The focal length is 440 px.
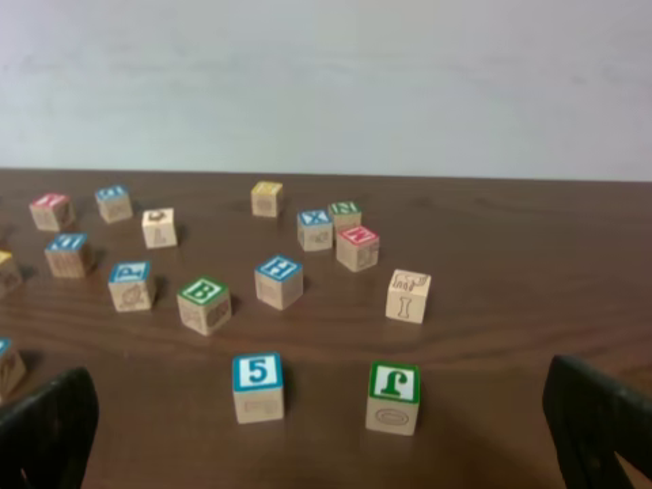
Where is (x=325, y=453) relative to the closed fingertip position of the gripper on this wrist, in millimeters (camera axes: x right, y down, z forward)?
(3, 90, 167)

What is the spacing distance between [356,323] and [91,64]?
480 mm

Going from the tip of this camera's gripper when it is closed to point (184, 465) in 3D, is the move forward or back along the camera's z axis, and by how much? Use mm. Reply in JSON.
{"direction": "forward", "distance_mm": 157}

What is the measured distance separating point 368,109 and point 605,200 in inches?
12.62

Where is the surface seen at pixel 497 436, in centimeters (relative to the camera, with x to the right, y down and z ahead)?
(10.6, 11.8, 27.4)

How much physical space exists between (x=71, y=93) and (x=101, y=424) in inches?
24.01

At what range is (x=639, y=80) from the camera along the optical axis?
0.55 meters

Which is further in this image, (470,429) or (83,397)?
(470,429)

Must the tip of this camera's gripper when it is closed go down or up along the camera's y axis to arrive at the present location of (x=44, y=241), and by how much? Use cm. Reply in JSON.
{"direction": "up", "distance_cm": 3.8}

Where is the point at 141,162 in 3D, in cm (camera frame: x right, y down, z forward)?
(-26.3, -11.7, 61.8)

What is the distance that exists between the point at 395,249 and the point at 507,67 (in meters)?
0.28

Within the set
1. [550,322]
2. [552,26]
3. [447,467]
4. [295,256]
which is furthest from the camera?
[552,26]

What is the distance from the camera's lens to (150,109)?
0.58m

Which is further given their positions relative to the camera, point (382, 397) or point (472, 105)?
point (472, 105)

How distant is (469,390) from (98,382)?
10.10 inches

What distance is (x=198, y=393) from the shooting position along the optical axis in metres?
0.30

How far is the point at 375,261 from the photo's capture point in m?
0.43

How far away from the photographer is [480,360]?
0.33 meters

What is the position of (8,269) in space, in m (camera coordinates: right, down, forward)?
(-0.281, 0.022, 0.378)

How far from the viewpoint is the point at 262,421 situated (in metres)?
0.28

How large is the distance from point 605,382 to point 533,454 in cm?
22.4

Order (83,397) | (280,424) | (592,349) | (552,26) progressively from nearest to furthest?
(83,397) → (280,424) → (592,349) → (552,26)

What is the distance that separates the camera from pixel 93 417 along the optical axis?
88 mm

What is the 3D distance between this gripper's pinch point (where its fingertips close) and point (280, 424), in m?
0.20

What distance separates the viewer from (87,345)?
330 millimetres

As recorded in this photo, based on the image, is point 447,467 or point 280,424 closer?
point 447,467

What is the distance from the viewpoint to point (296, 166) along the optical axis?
61.6cm
